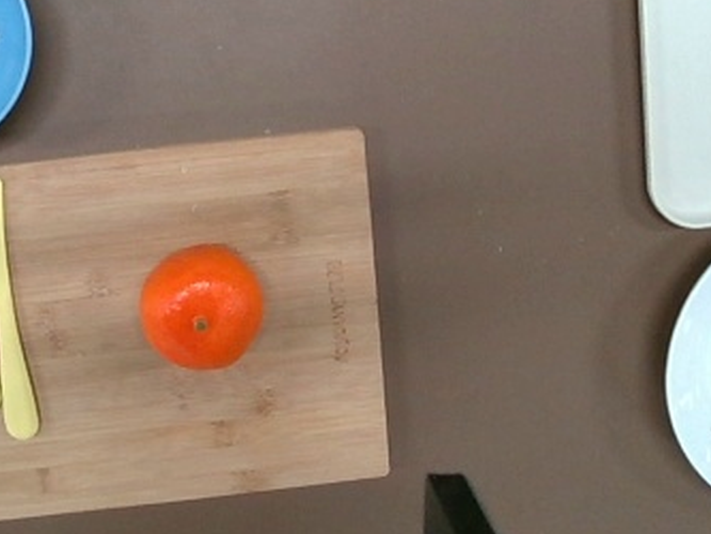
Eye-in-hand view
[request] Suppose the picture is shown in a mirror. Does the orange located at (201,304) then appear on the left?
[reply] No.
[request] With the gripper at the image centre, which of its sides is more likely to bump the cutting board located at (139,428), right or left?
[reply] Left.
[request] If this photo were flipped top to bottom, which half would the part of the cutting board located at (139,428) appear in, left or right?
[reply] Left.
